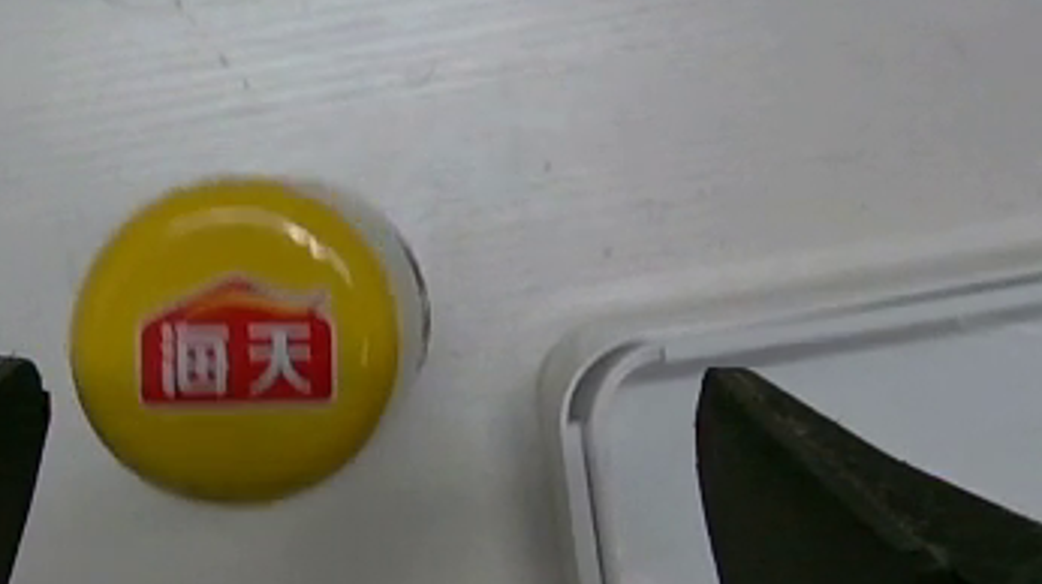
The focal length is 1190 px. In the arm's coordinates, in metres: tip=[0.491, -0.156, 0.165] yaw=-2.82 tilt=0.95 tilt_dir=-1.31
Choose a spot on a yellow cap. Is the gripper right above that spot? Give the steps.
Yellow cap: pixel (236, 320)
Spot straight below the gripper: (362, 391)
Offset right in the picture ~ -0.014 m
Offset up in the picture ~ 0.009 m
Picture right, in the arm's axes = (cos(yaw), sin(yaw)) = (cos(-2.82), sin(-2.82)) = (-0.949, -0.316)
Picture up, in the arm's axes = (-sin(yaw), cos(yaw)) = (0.316, -0.949)
Move = offset right * picture right + offset up * picture up = -0.014 * (-0.949, -0.316) + 0.009 * (0.316, -0.949) = (0.016, -0.004) m
New position = tip + move = (0.491, -0.156) + (0.016, -0.004) = (0.507, -0.160) m
Length of the move = sqrt(0.016**2 + (-0.004)**2) = 0.016 m
Lined up (within 0.02 m)? 0.016 < 0.02, so yes
